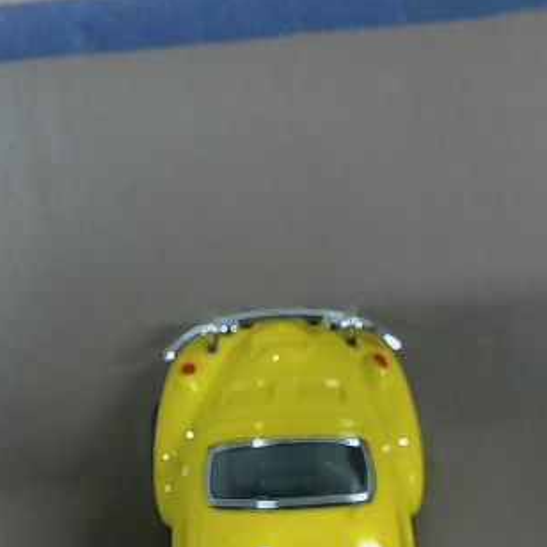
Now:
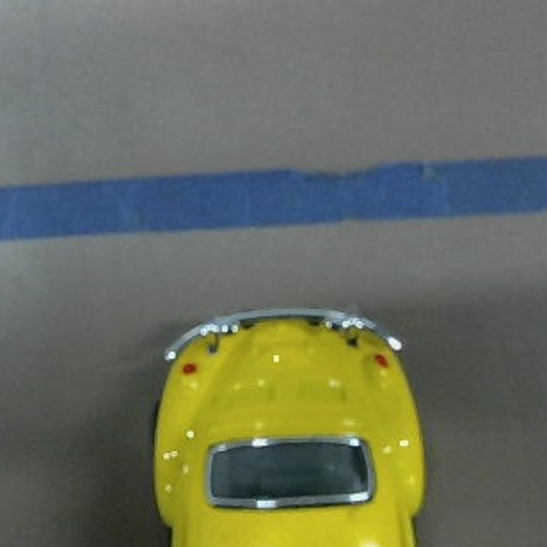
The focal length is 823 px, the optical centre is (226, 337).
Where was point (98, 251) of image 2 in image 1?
[46, 74]
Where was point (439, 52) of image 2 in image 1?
out of view
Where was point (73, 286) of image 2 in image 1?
[22, 113]
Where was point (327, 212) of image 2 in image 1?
[280, 24]
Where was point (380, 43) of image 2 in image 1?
out of view
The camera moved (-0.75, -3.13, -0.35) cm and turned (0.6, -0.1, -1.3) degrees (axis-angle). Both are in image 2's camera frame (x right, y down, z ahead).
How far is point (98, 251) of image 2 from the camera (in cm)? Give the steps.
In image 1: (46, 74)
Lens distortion: small
Without the rotation = (46, 74) rotated by (-0.6, 0.1, 1.3) degrees = (54, 80)
Disparity in y = 80 − 251 = -171 px
Pixels from centre = 80 − 337 = -257 px
Depth = (focal length × move down − pixels from centre × move ahead) / disparity = (823 × (-3.13) − (-257) × (-0.35)) / (-171) = (-2575.99 − 89.95) / (-171) = -2665.94 / (-171) = 15.6 cm
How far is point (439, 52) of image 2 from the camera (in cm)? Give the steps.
In image 1: out of view, so can't triangulate
Estimated depth ≈ 14.7 cm
